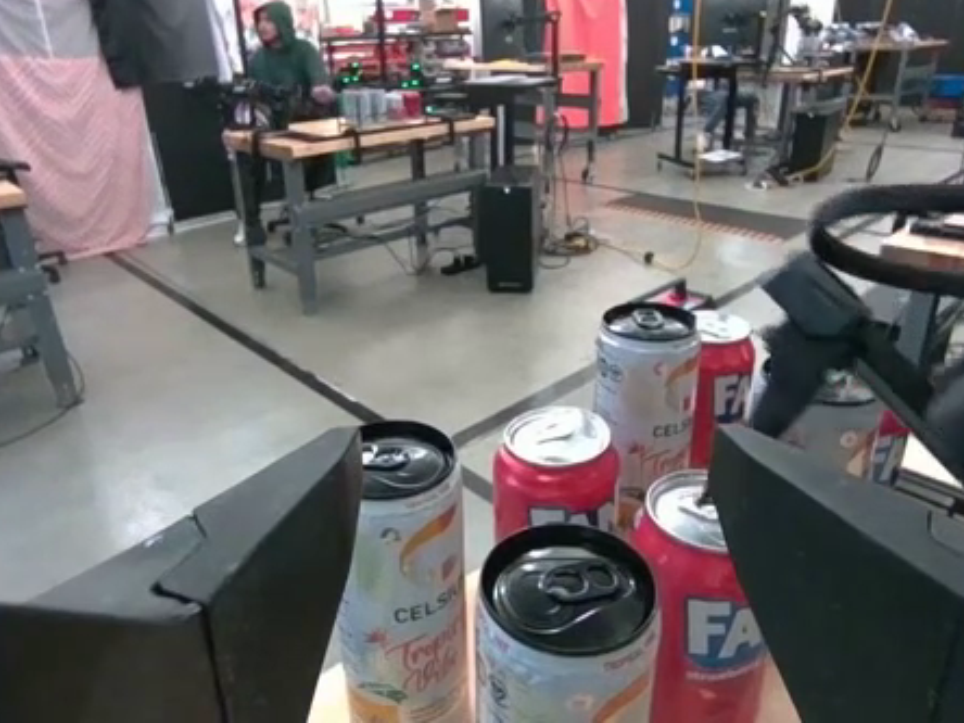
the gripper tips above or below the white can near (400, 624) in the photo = above
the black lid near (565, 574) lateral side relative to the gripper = right
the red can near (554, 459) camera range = 34 centimeters
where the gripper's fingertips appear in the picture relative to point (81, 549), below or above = above
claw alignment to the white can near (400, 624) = 4 centimeters left, then 15 centimeters down
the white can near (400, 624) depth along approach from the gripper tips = 13 centimeters
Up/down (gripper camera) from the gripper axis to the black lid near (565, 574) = down
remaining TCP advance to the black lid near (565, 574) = 8 centimeters
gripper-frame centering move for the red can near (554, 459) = 2 centimeters right, then 11 centimeters down
